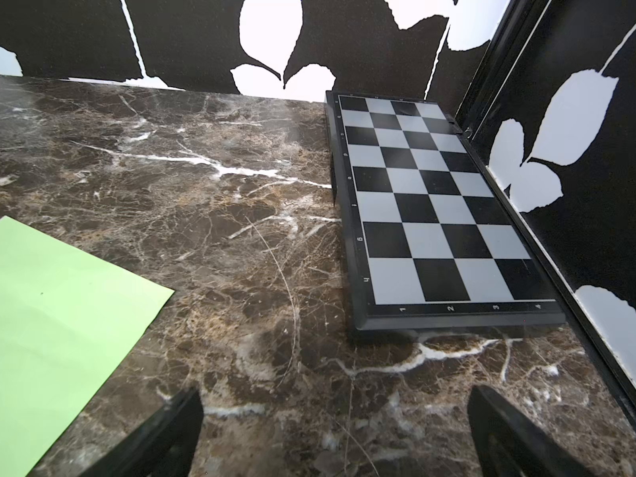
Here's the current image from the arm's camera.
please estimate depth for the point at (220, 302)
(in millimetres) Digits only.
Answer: 188
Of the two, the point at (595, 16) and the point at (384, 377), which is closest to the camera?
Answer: point at (384, 377)
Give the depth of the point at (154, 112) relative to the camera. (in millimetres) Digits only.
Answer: 312
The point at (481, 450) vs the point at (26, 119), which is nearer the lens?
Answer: point at (481, 450)
